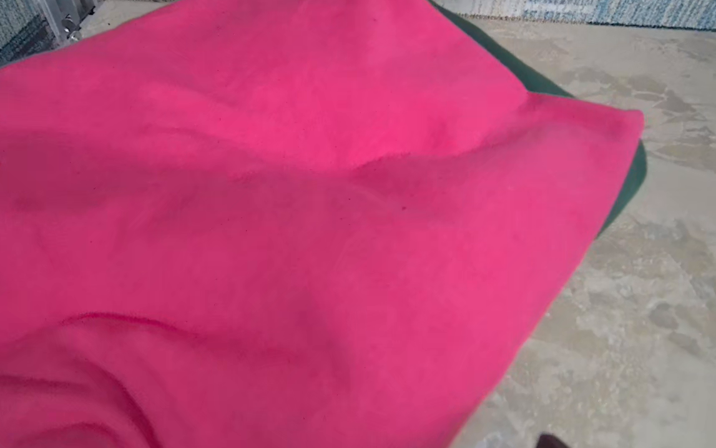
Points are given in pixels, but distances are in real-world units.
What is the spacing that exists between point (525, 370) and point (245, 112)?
156 millimetres

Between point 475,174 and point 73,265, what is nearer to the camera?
point 73,265

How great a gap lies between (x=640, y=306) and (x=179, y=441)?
215mm

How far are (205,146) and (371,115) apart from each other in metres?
0.062

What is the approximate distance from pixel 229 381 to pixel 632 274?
21.2 cm

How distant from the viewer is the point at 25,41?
0.358 m

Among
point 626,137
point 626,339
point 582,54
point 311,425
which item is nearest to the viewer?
point 311,425

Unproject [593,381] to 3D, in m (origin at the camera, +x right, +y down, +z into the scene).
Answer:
(0.101, 0.063, 0.191)

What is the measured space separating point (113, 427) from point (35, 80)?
119mm

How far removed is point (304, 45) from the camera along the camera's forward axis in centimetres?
16.7

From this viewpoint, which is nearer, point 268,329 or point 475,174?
point 268,329

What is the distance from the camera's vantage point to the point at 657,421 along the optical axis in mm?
183

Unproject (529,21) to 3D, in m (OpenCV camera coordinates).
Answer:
(0.154, -0.174, 0.393)

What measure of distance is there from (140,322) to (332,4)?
14.1cm

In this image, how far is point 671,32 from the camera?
0.396 meters

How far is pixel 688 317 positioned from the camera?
215 mm

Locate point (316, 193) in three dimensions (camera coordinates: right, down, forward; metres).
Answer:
(-0.014, -0.009, 0.130)

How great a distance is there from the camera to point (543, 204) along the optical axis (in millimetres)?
140

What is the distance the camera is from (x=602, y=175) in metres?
0.150

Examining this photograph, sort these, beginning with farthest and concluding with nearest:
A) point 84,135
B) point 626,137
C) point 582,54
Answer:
point 582,54 → point 626,137 → point 84,135

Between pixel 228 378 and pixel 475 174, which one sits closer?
pixel 228 378

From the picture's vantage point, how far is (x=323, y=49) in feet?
0.549

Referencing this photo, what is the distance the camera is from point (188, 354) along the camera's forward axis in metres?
0.108
